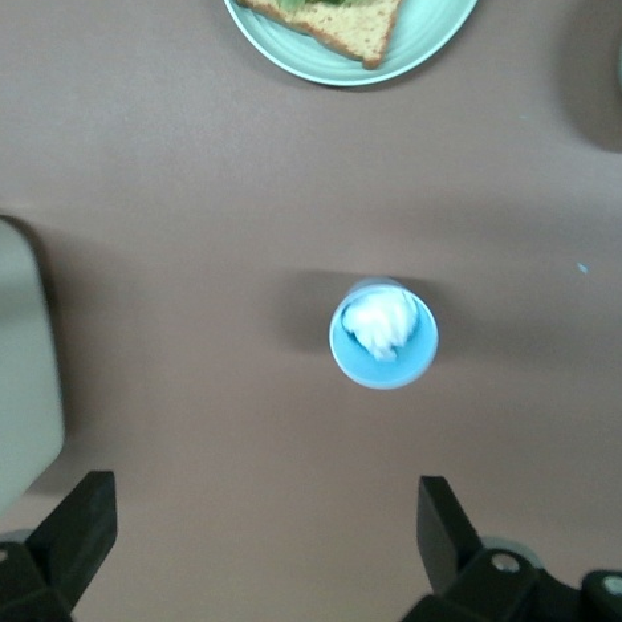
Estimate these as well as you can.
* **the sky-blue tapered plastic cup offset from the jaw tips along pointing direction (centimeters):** 22.7
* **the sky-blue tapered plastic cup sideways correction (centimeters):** right by 7.3
